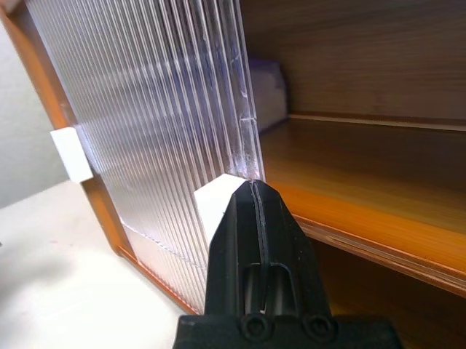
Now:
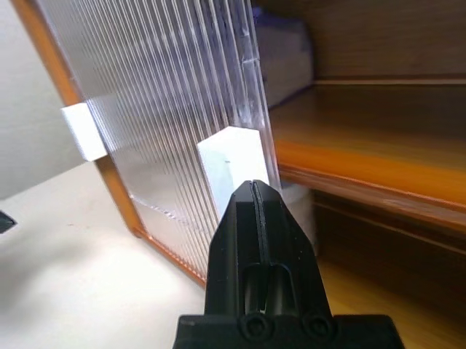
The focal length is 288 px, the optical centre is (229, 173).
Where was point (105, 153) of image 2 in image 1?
[91, 176]
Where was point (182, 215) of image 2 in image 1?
[161, 239]
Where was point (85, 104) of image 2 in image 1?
[74, 129]
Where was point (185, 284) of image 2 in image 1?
[164, 304]
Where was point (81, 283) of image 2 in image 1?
[61, 302]
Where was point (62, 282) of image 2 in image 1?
[42, 301]
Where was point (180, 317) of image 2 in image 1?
on the gripper
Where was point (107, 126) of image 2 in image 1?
[93, 151]
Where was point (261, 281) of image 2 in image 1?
on the gripper
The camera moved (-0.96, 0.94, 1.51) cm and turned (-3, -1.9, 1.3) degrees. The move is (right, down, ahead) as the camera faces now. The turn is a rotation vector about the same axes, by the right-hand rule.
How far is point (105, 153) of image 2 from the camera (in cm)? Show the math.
In image 1: (91, 176)
Lens distortion: small
Corrected for the turn = (91, 176) rotated by (3, 1.9, -1.3) degrees = (102, 164)
Disparity in y = 164 - 153 = 11 px
Pixels from centre = 164 - 173 = -9 px
Depth = (focal length · move down - pixels from centre · move ahead) / disparity = (288 · 0.94 - (-9) · 1.51) / 11 = (270.72 - (-13.59)) / 11 = 284.31 / 11 = 25.8 cm
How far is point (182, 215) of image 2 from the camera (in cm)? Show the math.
In image 1: (161, 239)
Lens distortion: small
Corrected for the turn = (161, 239) rotated by (3, 1.9, -1.3) degrees = (173, 224)
Disparity in x = 173 - 182 = -9 px, too small to triangulate
Depth by eye ≈ 21.1 cm
